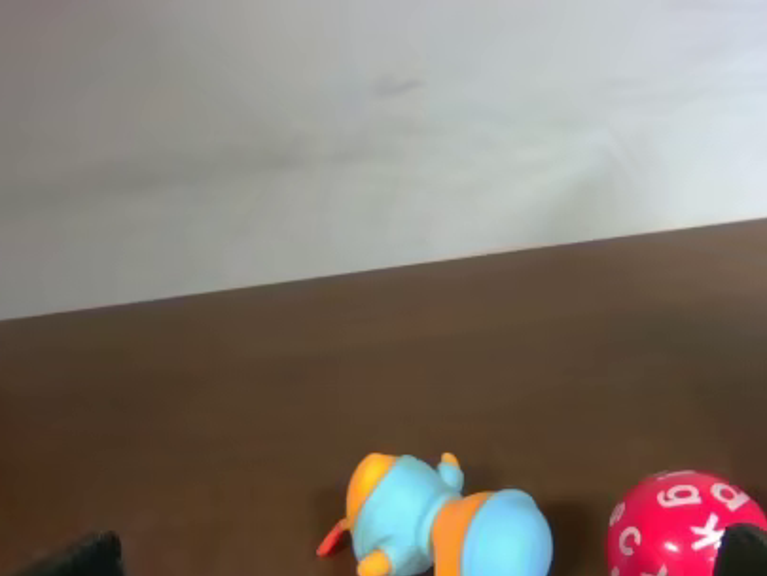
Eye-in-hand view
Input: If the image were rotated by four quarter turns, would the red ball sit on the right or left? Answer in JSON.
Output: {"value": "right"}
Input: Where, right or left, would the red ball be in a top-bottom flipped copy of the picture? Answer in JSON.
Output: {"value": "right"}
